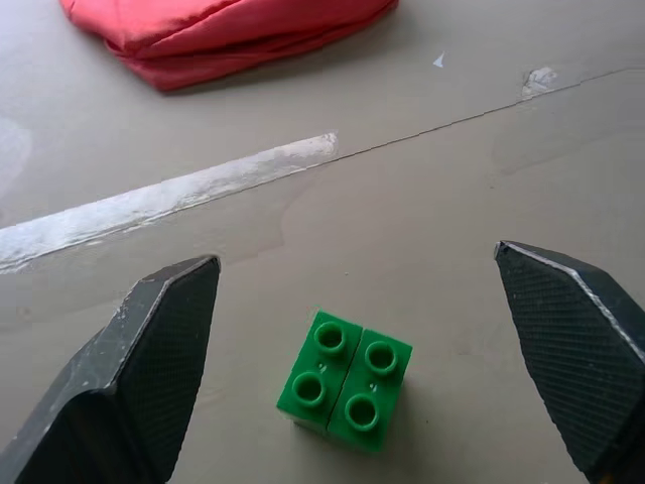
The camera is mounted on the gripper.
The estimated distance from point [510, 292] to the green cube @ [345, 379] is 5.4 centimetres.
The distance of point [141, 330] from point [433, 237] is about 14.4 centimetres.
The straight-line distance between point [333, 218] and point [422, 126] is 8.0 centimetres.
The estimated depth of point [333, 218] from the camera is 19.2 centimetres.
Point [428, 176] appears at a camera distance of 20.2 centimetres.
